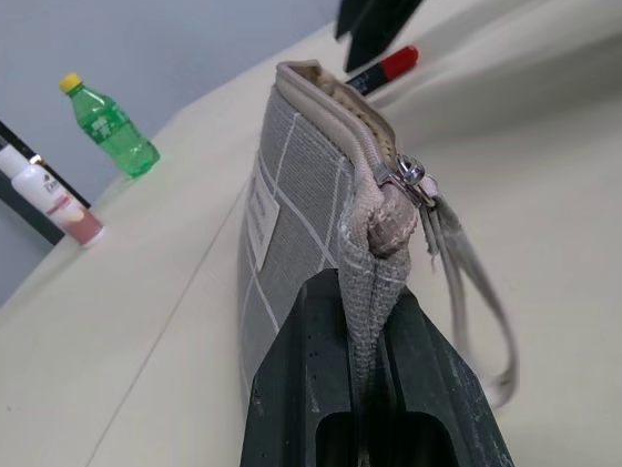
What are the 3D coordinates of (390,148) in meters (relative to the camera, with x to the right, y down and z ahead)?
(0.018, -0.019, 0.098)

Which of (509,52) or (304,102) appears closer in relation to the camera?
(304,102)

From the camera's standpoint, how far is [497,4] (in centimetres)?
37.6

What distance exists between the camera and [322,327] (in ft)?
0.23

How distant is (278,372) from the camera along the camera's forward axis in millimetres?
65

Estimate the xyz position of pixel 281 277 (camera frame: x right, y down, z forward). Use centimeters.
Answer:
(-1.1, 1.6, 15.4)

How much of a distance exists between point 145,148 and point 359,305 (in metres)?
0.65

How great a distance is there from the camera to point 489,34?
1.108ft

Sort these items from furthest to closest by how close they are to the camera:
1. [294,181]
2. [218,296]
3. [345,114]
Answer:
[218,296] > [294,181] > [345,114]

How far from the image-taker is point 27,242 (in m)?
0.89

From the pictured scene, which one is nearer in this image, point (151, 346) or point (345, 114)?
point (345, 114)

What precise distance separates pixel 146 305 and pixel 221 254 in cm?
6.9

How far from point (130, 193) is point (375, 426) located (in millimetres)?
618

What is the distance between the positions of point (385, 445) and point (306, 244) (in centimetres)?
7.6

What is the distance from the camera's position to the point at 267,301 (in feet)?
0.55

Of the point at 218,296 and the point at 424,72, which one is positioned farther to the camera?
the point at 424,72

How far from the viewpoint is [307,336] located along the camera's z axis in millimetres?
67

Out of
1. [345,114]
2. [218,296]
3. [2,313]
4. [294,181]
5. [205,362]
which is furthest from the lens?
[2,313]

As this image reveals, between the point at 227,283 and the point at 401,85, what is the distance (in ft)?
0.70

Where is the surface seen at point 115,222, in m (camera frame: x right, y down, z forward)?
(-0.247, -0.014, 0.551)

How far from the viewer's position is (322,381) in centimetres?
6.1

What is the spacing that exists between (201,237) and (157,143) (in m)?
0.48

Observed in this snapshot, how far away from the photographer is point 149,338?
0.29 metres
